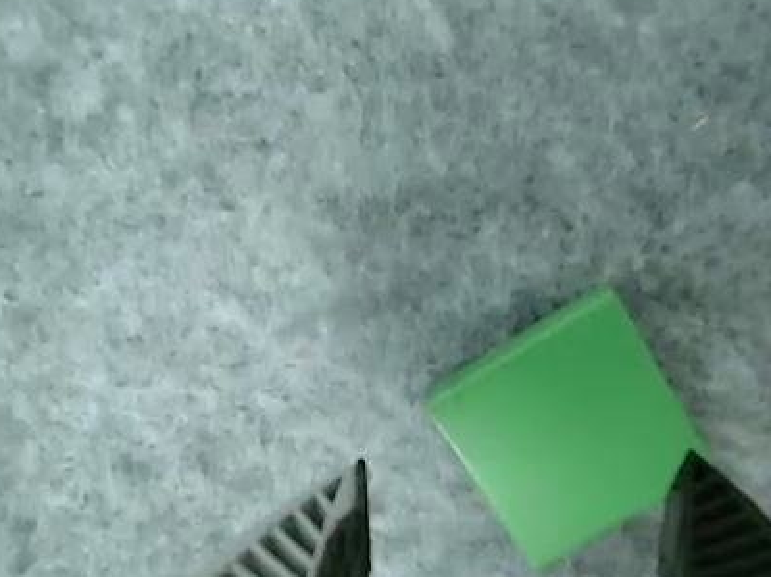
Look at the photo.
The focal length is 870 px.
the green square_width ... 35 mm.
the green square distance from viewpoint ... 140 mm.
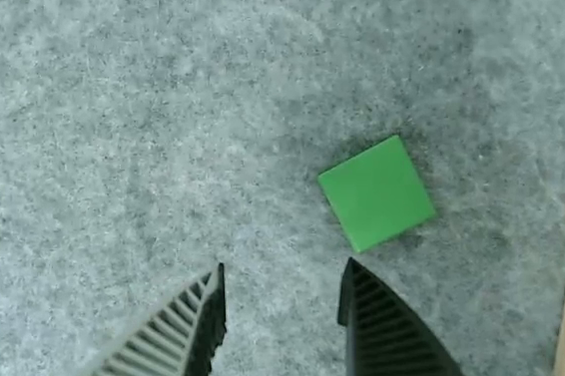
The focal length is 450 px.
the green square distance from viewpoint ... 179 mm.
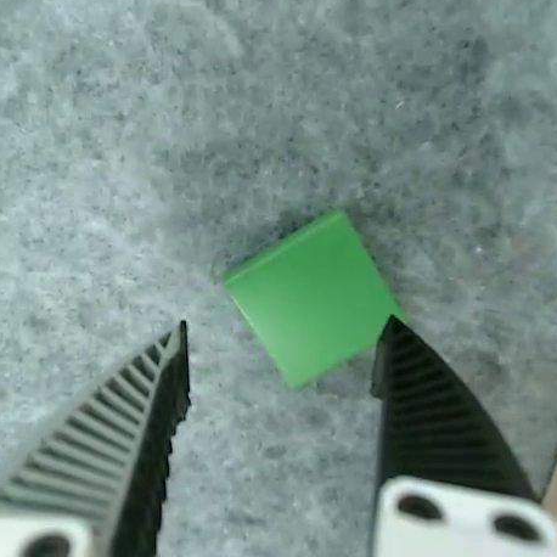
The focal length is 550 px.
the green square distance from viewpoint ... 140 mm.
